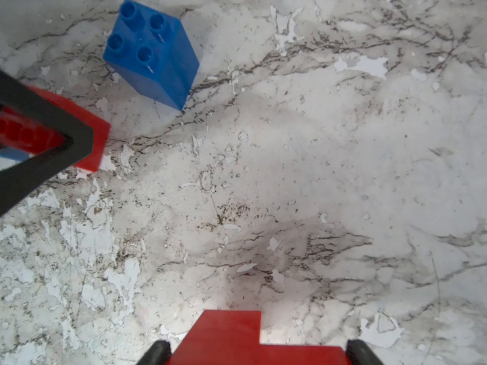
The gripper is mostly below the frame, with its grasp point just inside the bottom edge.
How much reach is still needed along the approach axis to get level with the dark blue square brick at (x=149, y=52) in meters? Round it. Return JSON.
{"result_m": 0.09}
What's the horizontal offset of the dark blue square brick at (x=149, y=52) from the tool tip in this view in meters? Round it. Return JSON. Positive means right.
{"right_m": -0.05}
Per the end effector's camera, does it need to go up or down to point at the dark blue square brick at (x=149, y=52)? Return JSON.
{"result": "up"}
